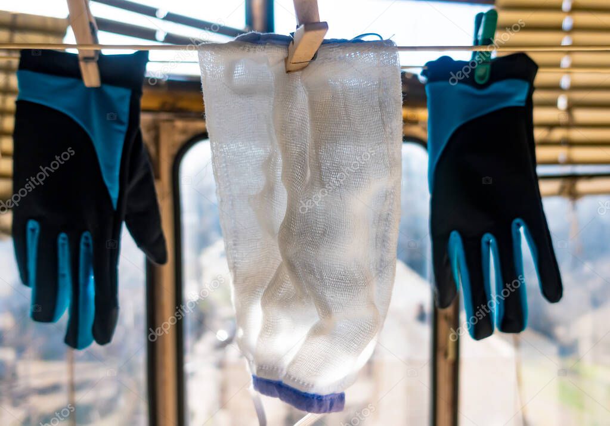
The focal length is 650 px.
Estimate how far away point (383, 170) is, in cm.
44.2
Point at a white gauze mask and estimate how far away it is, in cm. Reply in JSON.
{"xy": [306, 205], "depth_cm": 43.8}
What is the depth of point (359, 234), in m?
0.445
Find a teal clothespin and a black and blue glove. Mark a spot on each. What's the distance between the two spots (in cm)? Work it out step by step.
Teal clothespin: pixel (483, 39), depth ≈ 51.4 cm
Black and blue glove: pixel (80, 189), depth ≈ 54.4 cm
Gap across the image ≈ 34.7 cm
Depth gap = 54.4 - 51.4 = 3.0 cm
Total distance = √(gap across the image² + depth gap²) = √(34.7² + 3.0²) = 34.8 cm
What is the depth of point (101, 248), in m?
0.537
